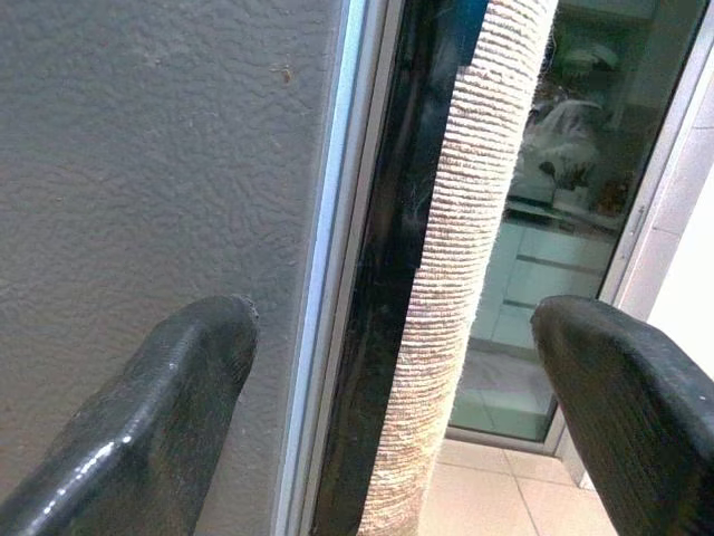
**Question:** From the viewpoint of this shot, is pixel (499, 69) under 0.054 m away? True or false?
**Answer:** False.

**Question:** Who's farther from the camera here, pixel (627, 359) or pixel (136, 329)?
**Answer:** Pixel (136, 329).

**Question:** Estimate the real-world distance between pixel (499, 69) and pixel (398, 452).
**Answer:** About 0.093 m.

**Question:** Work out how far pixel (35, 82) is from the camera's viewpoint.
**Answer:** About 0.095 m.

